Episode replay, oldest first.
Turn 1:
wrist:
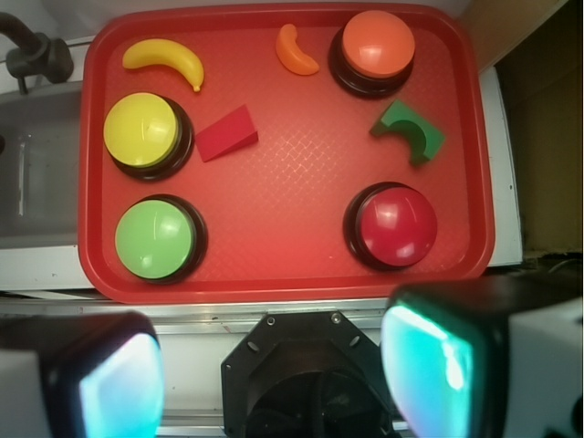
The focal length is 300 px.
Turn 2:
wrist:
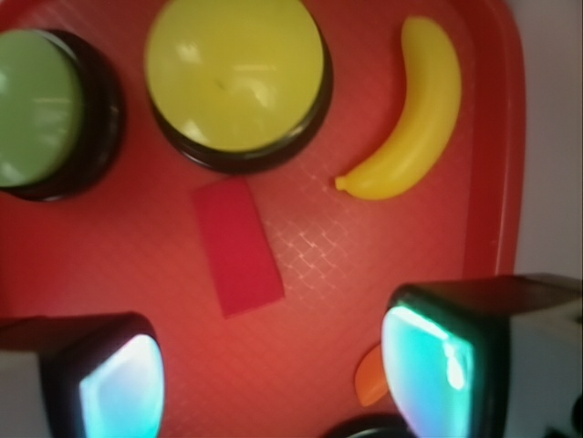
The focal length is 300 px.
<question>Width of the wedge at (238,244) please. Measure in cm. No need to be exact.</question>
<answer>Something like 3 cm.</answer>
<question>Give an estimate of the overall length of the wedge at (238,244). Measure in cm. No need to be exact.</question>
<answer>Around 7 cm long.</answer>
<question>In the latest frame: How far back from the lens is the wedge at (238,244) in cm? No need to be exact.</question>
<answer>Somewhere near 15 cm.</answer>
